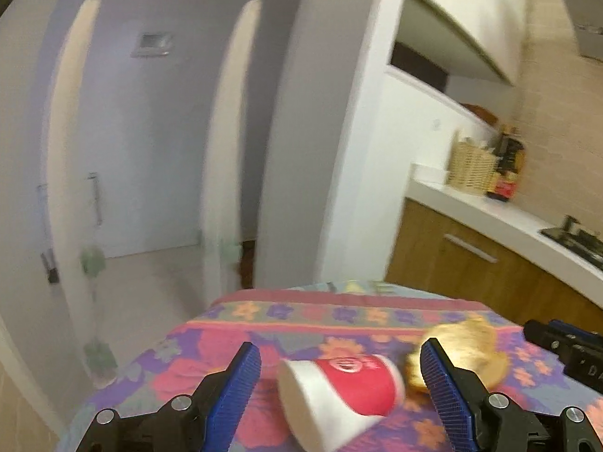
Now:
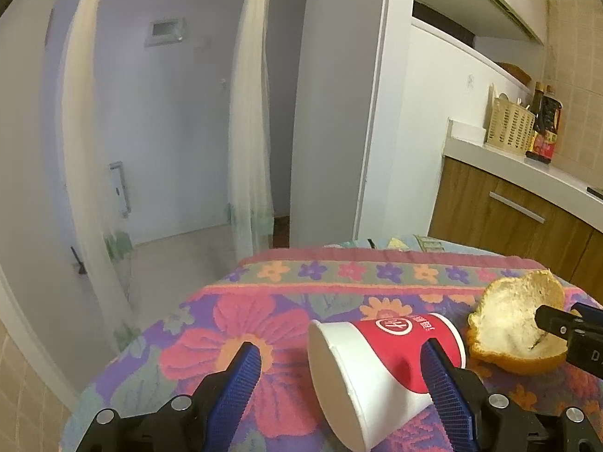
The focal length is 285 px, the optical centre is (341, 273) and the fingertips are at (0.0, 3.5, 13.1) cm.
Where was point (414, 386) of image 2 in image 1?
[360, 410]
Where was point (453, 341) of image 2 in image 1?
[392, 377]
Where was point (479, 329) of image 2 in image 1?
[416, 366]
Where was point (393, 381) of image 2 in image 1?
[346, 407]
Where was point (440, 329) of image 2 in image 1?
[383, 368]
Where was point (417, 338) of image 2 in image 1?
[365, 375]
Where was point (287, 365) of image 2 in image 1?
[260, 392]
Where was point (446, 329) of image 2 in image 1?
[387, 368]
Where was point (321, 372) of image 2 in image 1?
[290, 398]
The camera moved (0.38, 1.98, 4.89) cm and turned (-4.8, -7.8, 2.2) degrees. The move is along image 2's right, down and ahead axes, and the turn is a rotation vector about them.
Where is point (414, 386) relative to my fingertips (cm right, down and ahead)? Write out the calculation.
Match in image 1: (360, 410)
Lens distortion: too large to triangulate
Depth ≈ 13.0 cm
Right of the camera ≈ 3.6 cm
Down from the camera ≈ 5.6 cm
Offset = (right, down, depth) - fingertips = (3.6, 5.6, 13.0) - (0.0, 3.5, 13.1) = (3.6, 2.1, -0.1) cm
Between the fingers? no
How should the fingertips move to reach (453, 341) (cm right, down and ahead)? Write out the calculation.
Match in image 1: (392, 377)
Lens distortion: too large to triangulate
Depth ≈ 14.5 cm
Right of the camera ≈ 6.2 cm
Down from the camera ≈ 3.7 cm
Offset = (right, down, depth) - fingertips = (6.2, 3.7, 14.5) - (0.0, 3.5, 13.1) = (6.2, 0.2, 1.4) cm
Between the fingers? no
